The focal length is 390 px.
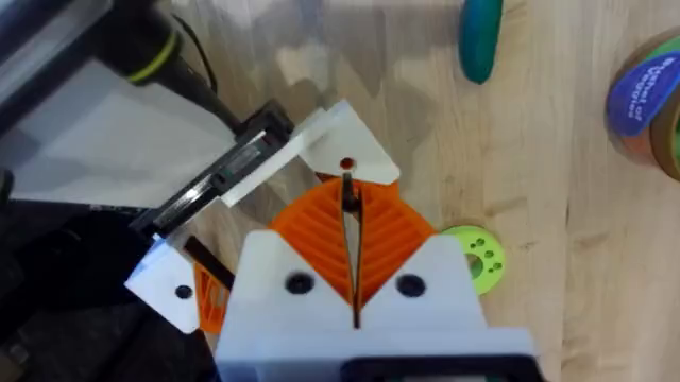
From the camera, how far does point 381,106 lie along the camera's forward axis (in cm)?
38.4

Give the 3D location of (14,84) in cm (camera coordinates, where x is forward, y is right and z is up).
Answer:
(8.4, -7.1, 2.2)

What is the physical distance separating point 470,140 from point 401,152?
0.232 ft

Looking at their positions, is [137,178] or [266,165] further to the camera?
[266,165]

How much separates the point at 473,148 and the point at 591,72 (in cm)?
12.7

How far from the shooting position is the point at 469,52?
1.124ft

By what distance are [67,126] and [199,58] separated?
0.276 metres

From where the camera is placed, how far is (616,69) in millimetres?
367

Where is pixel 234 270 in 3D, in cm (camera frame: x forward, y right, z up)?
(45.7, -13.0, -10.0)

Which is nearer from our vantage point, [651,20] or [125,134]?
[125,134]

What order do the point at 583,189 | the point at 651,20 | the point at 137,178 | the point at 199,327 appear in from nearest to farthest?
1. the point at 137,178
2. the point at 199,327
3. the point at 651,20
4. the point at 583,189

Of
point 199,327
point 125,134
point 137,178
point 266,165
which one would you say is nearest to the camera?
point 125,134

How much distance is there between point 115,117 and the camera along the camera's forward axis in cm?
12.7

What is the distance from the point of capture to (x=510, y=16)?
35.2cm

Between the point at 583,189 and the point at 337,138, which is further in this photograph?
the point at 583,189

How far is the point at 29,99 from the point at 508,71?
37.3 cm

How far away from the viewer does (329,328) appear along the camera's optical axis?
0.124m

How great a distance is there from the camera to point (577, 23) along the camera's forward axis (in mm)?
353

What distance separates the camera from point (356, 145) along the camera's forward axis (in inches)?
8.72

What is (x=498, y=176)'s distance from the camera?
409 mm

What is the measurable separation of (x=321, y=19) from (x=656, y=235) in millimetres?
430

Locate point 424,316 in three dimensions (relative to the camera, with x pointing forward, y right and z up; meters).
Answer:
(0.128, 0.026, -0.043)

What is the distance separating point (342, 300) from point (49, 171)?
0.107 meters
